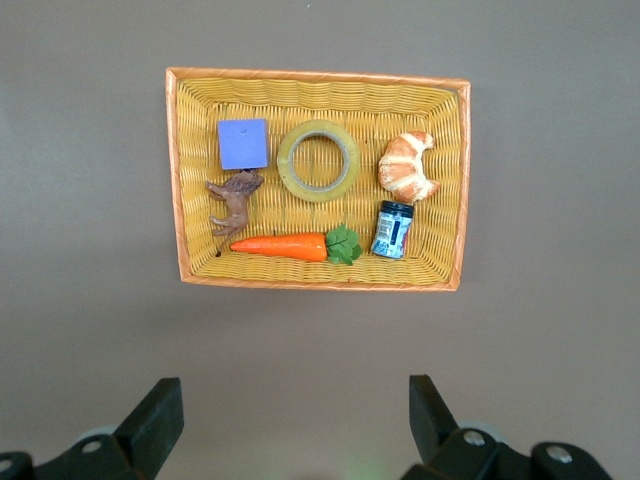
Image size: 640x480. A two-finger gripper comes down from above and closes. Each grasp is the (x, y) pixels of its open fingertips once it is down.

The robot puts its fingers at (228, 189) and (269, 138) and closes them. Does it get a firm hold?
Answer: No

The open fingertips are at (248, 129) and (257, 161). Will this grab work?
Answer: No

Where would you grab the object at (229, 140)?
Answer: [[216, 147], [277, 144]]

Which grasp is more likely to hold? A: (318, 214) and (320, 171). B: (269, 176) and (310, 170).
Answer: A

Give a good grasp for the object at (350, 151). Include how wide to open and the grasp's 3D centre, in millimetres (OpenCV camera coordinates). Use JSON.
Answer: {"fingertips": [[332, 170], [358, 185]], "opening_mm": 44, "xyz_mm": [33, -91, 557]}

